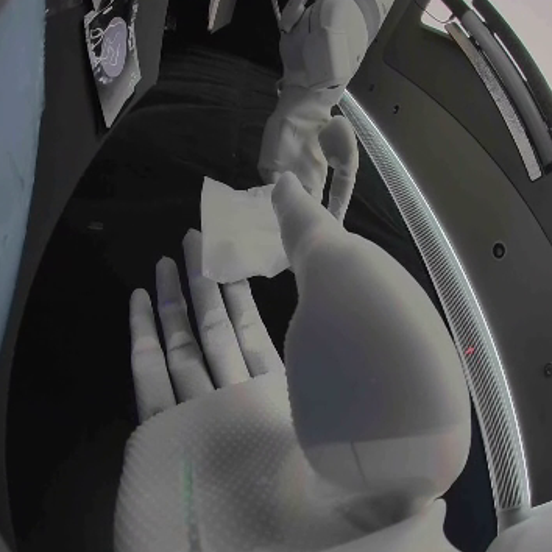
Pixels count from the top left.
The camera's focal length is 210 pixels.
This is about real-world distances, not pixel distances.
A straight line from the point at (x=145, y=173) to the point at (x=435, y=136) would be 1955 millimeters long.
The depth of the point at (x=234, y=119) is 1176 millimeters.
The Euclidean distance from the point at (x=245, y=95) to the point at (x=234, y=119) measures 391 millimeters.
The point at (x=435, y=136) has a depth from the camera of 1230 millimeters.
